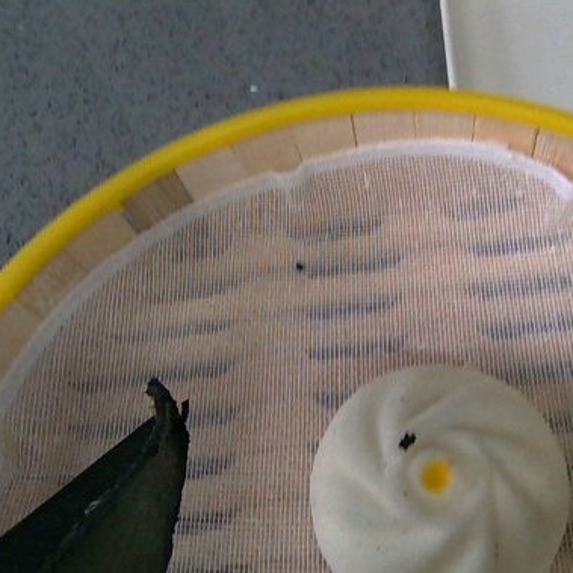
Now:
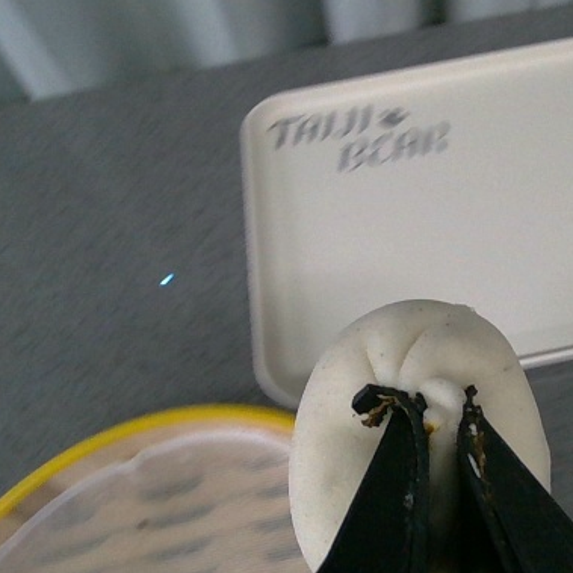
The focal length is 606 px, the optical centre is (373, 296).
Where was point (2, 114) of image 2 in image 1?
out of view
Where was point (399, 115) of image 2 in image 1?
out of view
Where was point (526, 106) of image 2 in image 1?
out of view
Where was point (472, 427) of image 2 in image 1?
on the gripper
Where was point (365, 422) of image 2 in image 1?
moved
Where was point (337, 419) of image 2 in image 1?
moved
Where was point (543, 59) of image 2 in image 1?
out of view
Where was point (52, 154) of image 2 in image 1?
out of view
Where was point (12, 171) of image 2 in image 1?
out of view
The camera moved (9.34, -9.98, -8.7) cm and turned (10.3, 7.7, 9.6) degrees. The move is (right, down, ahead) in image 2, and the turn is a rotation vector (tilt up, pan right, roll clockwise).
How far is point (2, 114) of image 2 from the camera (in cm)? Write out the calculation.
Match in image 1: out of view, so can't triangulate
Depth by eye ≈ 52.5 cm
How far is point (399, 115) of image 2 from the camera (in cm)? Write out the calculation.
Match in image 1: out of view, so can't triangulate
Depth by eye ≈ 47.0 cm
